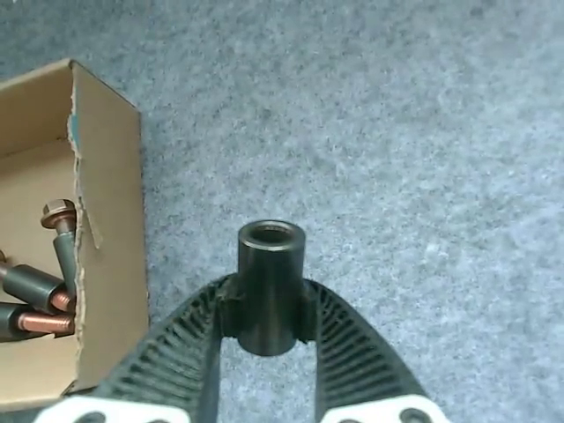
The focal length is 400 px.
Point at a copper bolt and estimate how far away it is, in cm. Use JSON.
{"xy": [59, 211], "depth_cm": 21.0}
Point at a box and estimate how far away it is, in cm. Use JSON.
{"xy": [59, 106], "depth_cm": 21.8}
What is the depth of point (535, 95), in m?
0.18
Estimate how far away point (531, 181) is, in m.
0.17
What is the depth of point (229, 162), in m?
0.21
